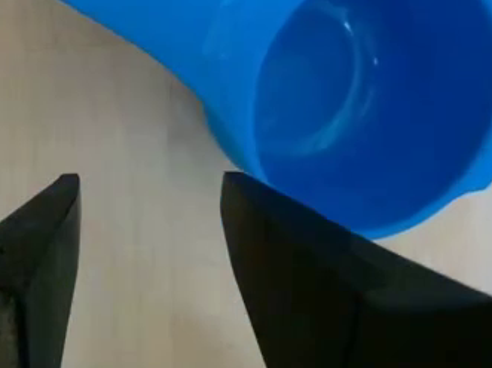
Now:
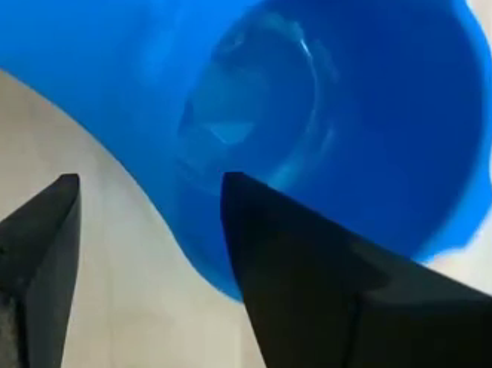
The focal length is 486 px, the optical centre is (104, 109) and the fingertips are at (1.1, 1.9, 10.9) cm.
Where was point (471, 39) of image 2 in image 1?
out of view
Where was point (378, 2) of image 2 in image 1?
out of view
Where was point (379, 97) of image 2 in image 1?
[413, 71]
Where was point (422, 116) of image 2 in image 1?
[449, 87]
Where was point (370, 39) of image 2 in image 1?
[405, 21]
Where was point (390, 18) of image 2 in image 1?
[422, 2]
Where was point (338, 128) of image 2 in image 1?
[376, 99]
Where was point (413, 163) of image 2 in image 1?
[440, 126]
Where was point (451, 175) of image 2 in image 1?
[468, 138]
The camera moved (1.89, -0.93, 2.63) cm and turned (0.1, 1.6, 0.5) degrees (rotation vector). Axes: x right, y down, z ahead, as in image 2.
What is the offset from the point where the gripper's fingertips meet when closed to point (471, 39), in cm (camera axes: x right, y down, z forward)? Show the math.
In image 1: out of view, so can't triangulate
Depth by eye ≈ 10.1 cm
Right of the camera = (x - centre x) * depth / focal length = (471 - 104) * 10.1 / 486 = 7.6 cm
Down from the camera = (y - centre y) * depth / focal length = (39 - 109) * 10.1 / 486 = -1.5 cm
From the fingertips = (right, down, depth) - fingertips = (7.6, -1.5, 10.1) - (1.1, 1.9, 10.9) = (6.5, -3.4, -0.8) cm
Between the fingers? no
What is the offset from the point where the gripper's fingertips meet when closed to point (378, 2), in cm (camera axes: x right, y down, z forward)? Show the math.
In image 1: out of view, so can't triangulate
Depth by eye ≈ 10.8 cm
Right of the camera = (x - centre x) * depth / focal length = (378 - 104) * 10.8 / 486 = 6.1 cm
Down from the camera = (y - centre y) * depth / focal length = (2 - 109) * 10.8 / 486 = -2.4 cm
From the fingertips = (right, down, depth) - fingertips = (6.1, -2.4, 10.8) - (1.1, 1.9, 10.9) = (5.0, -4.3, -0.1) cm
Between the fingers? no
